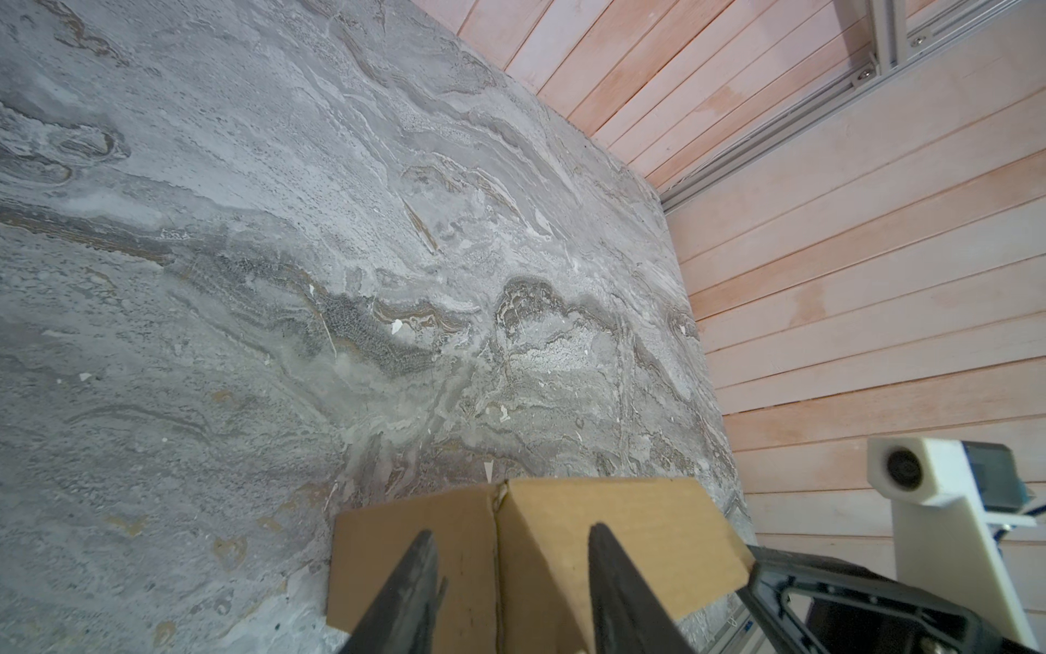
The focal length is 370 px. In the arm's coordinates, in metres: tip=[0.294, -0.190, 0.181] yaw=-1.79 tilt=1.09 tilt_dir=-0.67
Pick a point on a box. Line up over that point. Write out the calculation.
Box: at (510, 532)
Going straight down, the gripper lands at: (316, 543)
Gap right in the picture ≈ 0.016 m
Gap up in the picture ≈ 0.003 m
Picture right, in the arm's axes = (cos(yaw), sin(yaw)) = (cos(-1.79), sin(-1.79)) = (-0.217, -0.976)
Picture up, in the arm's axes = (-sin(yaw), cos(yaw)) = (0.976, -0.217)
Move = gap right × picture right + gap up × picture up = 0.016 × (-0.217, -0.976) + 0.003 × (0.976, -0.217) = (-0.001, -0.016) m
New position = tip + move = (0.294, -0.190) + (-0.001, -0.016) = (0.293, -0.206) m
Distance to move = √((-0.001)² + (-0.016)²) = 0.016 m
Lined up before moving (within 0.02 m)? 0.016 < 0.02, so yes
